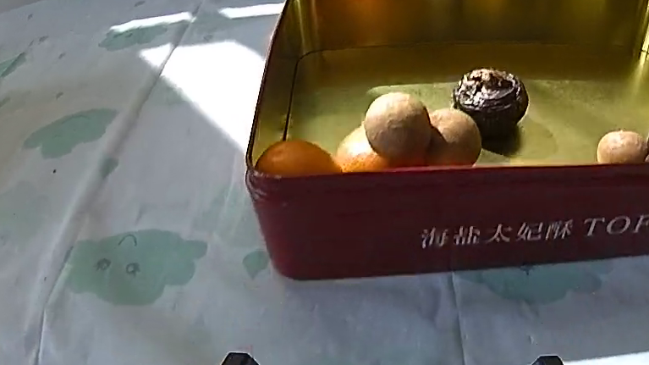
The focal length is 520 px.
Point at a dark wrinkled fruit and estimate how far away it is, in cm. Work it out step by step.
Pixel: (489, 95)
Edge pixels: (469, 72), (515, 126)
Size in pixels = √((515 - 469)² + (126 - 72)²) = 71 px
True size ≈ 3.5 cm
Depth = focal length × true size / size in pixels = 520 × 3.5 / 71 = 25.6 cm
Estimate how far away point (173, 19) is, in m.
0.370
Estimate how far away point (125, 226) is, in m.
0.220
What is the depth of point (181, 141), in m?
0.262
